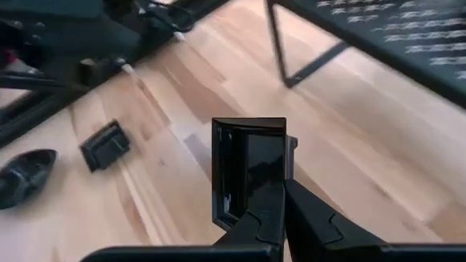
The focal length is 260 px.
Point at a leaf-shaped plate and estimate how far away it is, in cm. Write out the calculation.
Position in the image: (26, 174)
Edges: (12, 159), (37, 193)
Span in pixels = √((37 − 12)² + (193 − 159)²) = 42 px
True span ≈ 6.0 cm
Depth = focal length × true span ÷ span in pixels = 260 × 6.0 ÷ 42 = 37.1 cm
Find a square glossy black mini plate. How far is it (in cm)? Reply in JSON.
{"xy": [249, 160], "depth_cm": 13.0}
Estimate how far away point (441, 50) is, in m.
0.149
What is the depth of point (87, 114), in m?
0.423
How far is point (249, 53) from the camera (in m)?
0.399
